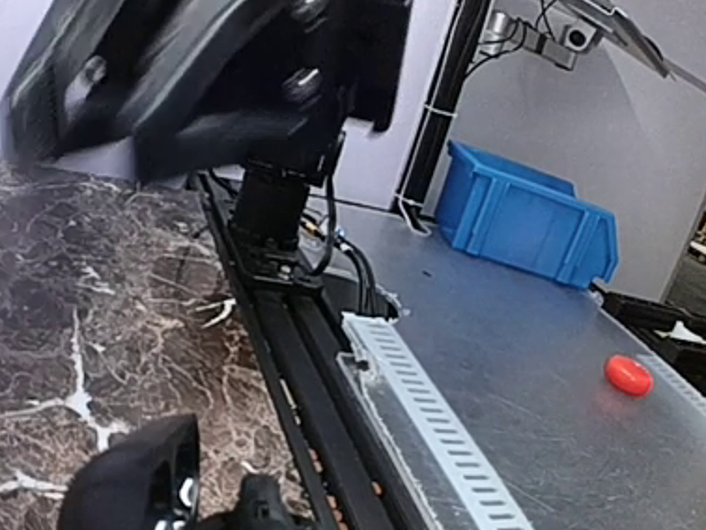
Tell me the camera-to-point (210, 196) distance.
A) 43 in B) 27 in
B
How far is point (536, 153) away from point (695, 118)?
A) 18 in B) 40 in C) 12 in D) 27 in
A
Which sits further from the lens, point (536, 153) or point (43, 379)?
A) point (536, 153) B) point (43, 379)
A
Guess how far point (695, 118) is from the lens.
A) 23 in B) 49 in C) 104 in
B
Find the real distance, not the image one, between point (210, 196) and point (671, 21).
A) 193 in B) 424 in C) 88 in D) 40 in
D
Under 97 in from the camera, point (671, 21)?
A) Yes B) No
A
